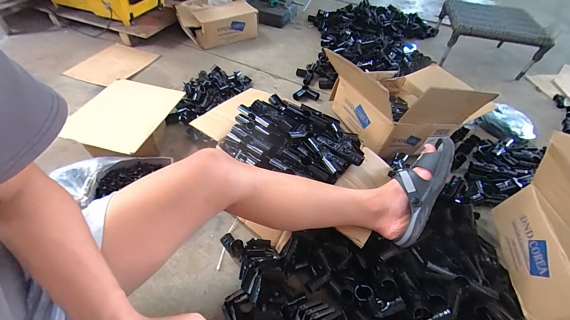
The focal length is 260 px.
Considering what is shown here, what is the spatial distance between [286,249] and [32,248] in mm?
447

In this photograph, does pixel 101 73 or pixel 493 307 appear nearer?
pixel 493 307

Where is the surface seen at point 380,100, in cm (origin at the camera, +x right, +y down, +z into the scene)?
(27.1, -16.9, 73.8)

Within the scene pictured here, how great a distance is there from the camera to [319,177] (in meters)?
0.615

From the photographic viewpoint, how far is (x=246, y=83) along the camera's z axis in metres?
1.088

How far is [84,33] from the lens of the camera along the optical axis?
4.578 feet

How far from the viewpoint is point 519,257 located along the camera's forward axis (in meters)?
0.617

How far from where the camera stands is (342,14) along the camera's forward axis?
147.9cm

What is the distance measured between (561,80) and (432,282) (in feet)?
5.090

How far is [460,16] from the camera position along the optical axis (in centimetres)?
133.6

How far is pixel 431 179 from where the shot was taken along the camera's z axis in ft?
1.778

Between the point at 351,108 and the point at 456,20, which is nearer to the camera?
the point at 351,108

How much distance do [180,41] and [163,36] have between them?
101mm

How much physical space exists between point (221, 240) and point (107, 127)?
2.049 ft

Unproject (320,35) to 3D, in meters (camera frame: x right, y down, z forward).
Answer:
(0.201, -0.707, 1.470)

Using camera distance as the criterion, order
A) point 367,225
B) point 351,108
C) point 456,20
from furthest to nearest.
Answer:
point 456,20
point 351,108
point 367,225

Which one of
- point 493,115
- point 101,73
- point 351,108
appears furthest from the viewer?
point 101,73

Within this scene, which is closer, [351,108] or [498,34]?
[351,108]

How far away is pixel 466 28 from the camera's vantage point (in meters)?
1.159

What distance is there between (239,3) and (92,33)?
797mm

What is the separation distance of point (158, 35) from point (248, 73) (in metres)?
0.585

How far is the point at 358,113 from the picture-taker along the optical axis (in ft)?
2.780

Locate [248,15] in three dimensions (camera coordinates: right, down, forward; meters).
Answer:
(-0.186, -0.743, 1.332)
